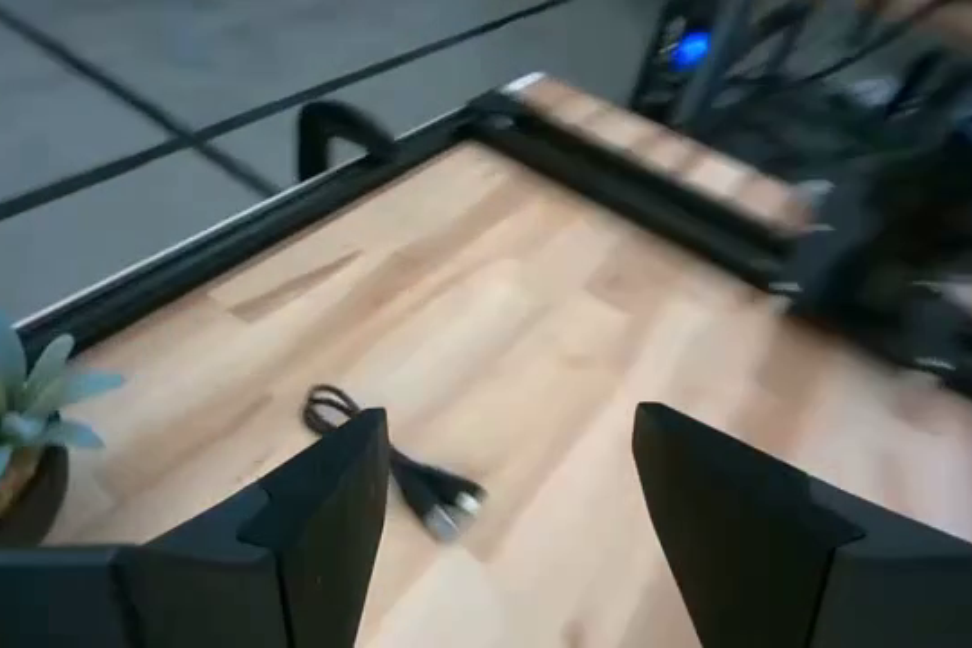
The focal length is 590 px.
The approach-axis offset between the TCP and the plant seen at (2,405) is 3.3 in.
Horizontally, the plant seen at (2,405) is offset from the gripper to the left.
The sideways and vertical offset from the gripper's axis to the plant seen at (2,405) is 6.7 in to the left and 1.5 in down.
